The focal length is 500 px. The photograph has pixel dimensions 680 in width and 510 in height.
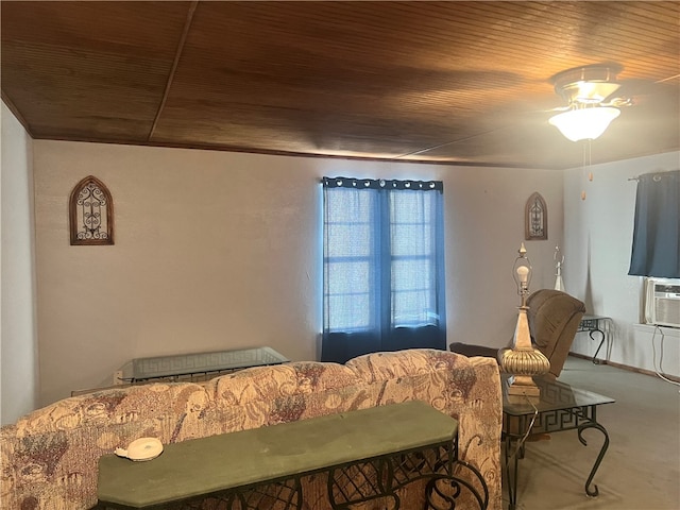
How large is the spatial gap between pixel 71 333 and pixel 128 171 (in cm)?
133

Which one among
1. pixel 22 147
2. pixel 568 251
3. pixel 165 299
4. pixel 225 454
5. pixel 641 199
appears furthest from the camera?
pixel 568 251

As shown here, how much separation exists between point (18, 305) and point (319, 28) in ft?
7.82

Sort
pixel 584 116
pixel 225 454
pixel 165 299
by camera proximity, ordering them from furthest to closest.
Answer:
pixel 165 299 > pixel 584 116 > pixel 225 454

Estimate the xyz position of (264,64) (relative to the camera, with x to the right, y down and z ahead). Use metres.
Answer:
(-0.32, -0.80, 2.12)

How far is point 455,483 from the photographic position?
2072 millimetres

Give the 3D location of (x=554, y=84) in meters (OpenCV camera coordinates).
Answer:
(1.03, -0.82, 2.44)

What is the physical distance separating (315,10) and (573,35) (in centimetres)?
96

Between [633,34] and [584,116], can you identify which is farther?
[584,116]

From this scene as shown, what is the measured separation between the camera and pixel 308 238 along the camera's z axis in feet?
15.4

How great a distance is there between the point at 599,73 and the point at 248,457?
7.08 feet

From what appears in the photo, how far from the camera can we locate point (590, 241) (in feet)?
18.5

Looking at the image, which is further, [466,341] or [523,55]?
[466,341]

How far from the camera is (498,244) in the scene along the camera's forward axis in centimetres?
556

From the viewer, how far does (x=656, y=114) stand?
3213 mm

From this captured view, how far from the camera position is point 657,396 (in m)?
4.34

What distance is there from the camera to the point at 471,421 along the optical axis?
2.18m

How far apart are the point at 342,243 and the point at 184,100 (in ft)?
7.71

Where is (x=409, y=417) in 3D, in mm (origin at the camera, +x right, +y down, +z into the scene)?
(259, 603, 1879)

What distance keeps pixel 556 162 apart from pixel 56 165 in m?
4.68

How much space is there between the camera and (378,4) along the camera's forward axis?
1568 millimetres

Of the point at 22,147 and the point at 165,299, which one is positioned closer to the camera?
the point at 22,147

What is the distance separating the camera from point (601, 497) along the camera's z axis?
8.85 feet
